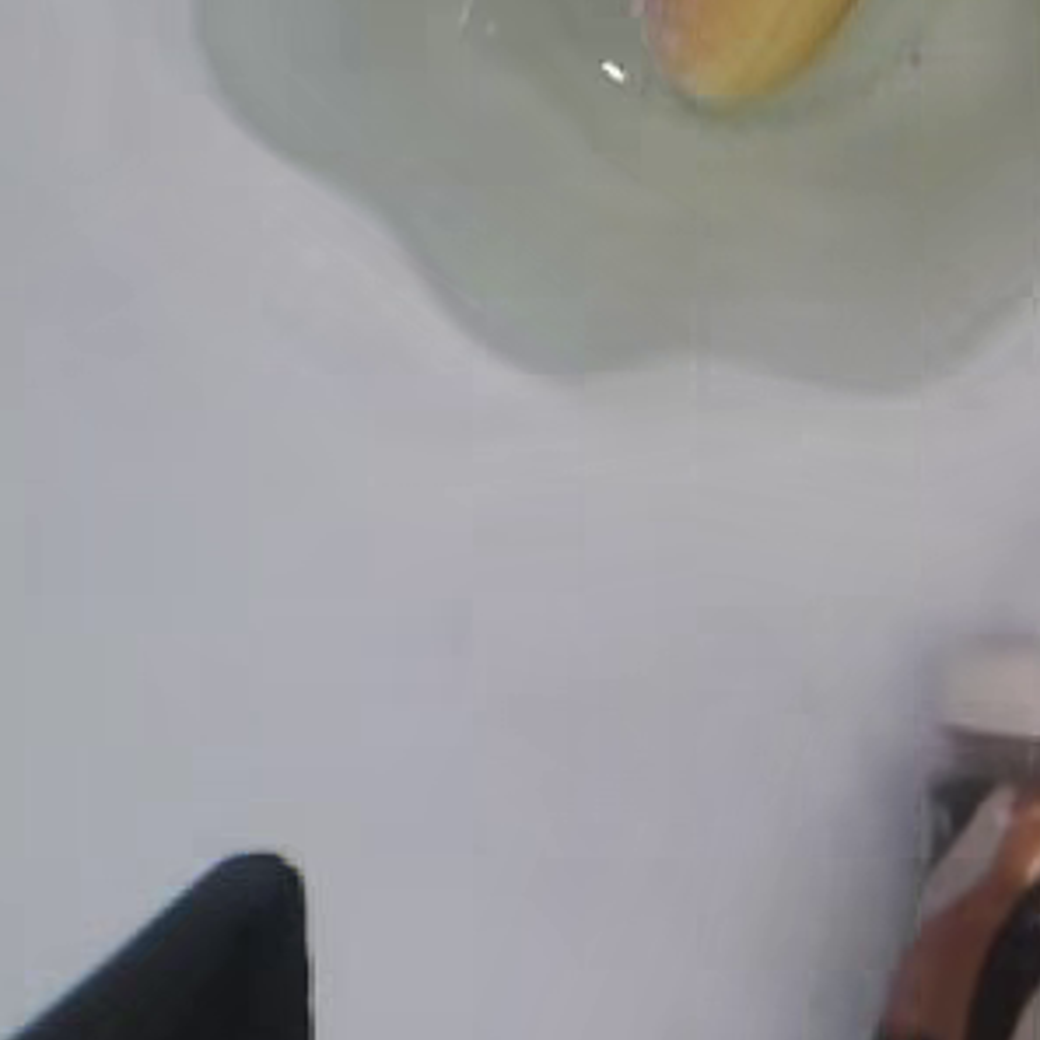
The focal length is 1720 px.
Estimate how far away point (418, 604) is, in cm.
37.5
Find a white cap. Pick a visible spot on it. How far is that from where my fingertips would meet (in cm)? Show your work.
Where the fingertips would meet: pixel (731, 975), depth: about 12.0 cm
White cap: pixel (1013, 684), depth: about 33.8 cm
Ahead = object depth - fingertip depth = 33.8 - 12.0 = 21.8 cm
Right of the fingertips: about 6.0 cm
Down from the fingertips: about 0.0 cm
Distance = sqrt(ahead^2 + right^2 + down^2) = sqrt(21.8^2 + 6.0^2 + 0.0^2) = 22.6 cm
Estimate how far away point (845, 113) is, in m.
0.38
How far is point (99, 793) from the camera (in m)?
0.37
